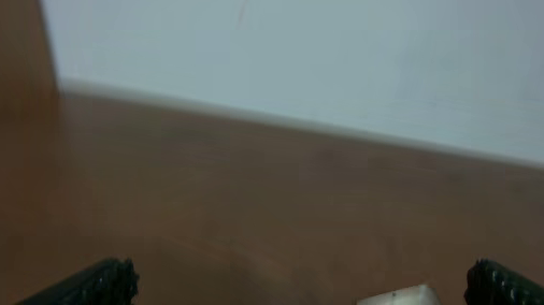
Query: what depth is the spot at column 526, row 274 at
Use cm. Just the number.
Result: 34.0
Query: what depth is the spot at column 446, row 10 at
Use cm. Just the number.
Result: 49.6
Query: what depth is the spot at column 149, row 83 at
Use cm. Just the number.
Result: 65.1
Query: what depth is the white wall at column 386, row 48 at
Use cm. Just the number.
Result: 53.7
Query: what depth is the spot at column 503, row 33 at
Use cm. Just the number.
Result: 49.6
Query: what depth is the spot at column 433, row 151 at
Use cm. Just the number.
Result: 58.4
